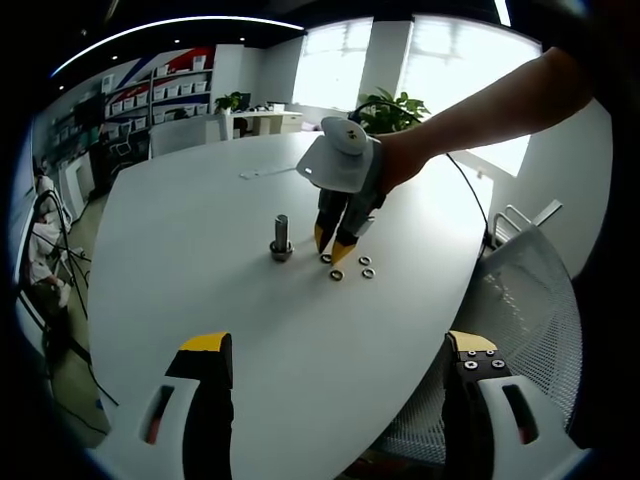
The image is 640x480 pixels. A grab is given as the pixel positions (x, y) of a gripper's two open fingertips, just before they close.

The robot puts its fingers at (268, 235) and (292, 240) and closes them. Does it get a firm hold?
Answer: Yes

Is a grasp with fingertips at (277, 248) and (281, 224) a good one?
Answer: Yes

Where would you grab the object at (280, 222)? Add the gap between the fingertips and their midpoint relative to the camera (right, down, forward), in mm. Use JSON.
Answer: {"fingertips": [[266, 234], [296, 237]], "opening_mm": 43, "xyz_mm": [-72, -13, 298]}

